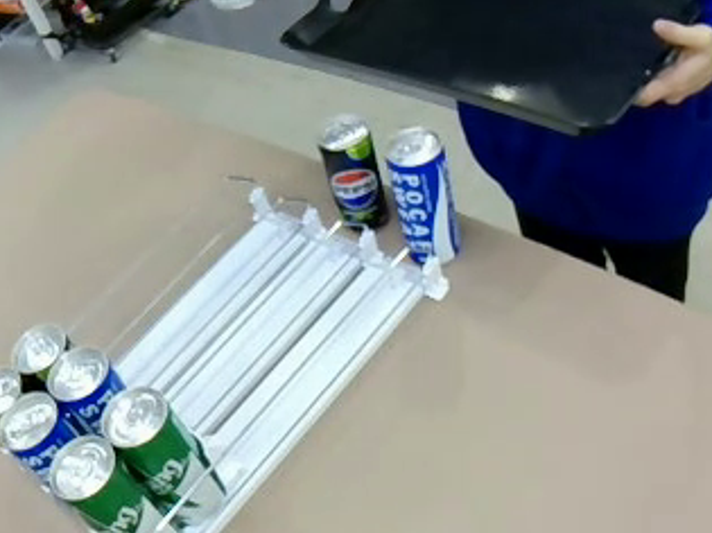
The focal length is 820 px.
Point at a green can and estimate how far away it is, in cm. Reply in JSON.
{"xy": [145, 432], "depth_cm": 56.8}
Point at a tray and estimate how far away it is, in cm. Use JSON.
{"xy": [539, 37], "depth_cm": 76.3}
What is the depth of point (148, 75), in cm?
284.1
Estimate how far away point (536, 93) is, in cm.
71.4
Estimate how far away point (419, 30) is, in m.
0.824
